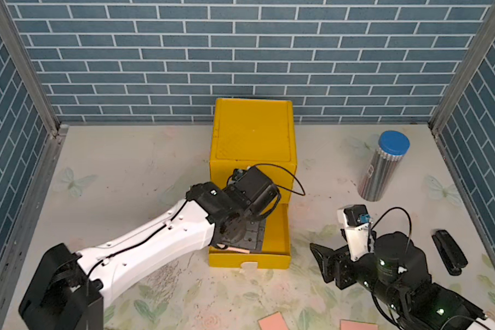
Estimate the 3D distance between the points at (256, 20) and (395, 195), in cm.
58.4
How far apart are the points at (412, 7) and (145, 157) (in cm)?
79.9
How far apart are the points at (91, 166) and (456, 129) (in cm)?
106.4
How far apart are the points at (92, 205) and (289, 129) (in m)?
0.574
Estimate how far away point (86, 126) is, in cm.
126.2
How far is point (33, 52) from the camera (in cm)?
107.2
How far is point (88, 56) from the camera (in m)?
1.090
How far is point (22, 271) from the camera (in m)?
0.938
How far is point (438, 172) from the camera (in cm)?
113.9
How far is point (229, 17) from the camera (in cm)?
100.2
